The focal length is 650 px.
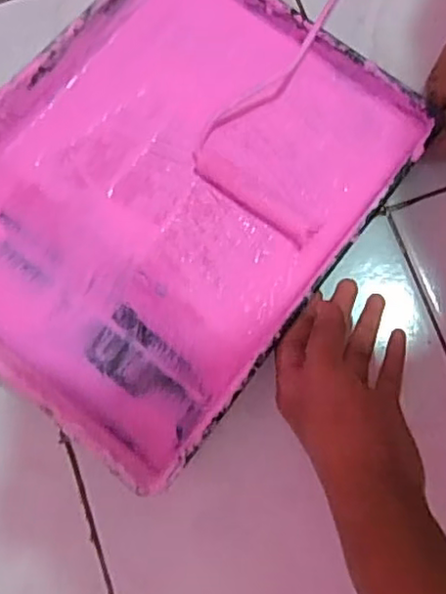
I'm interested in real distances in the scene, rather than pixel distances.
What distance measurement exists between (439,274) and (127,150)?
0.277 meters

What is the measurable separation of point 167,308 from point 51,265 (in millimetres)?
103

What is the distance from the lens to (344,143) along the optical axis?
1.651 ft

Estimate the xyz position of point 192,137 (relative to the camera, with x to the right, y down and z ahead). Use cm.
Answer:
(-2.4, -13.0, 51.4)

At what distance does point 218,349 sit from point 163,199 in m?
0.124

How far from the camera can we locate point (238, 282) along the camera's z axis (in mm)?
499

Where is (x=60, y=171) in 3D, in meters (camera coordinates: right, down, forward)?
(-0.129, -0.101, 0.515)

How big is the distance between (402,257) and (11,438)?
0.347 metres

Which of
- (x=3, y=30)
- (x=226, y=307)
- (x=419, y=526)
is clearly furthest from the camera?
(x=3, y=30)

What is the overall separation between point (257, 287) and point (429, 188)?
16.8cm

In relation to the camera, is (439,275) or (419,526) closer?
(419,526)

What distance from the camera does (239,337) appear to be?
0.501m

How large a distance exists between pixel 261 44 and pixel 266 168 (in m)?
0.110

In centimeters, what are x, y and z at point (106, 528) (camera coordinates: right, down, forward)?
(-8.5, 16.9, 50.5)

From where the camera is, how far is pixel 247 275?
498 mm

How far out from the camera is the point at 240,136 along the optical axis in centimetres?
51.0

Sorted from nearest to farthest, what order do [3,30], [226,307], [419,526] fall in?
[419,526] < [226,307] < [3,30]

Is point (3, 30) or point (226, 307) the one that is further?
point (3, 30)

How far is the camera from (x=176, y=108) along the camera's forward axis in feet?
1.708

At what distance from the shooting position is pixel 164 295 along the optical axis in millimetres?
507

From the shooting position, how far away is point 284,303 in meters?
0.494

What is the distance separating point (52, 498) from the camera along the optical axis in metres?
0.512
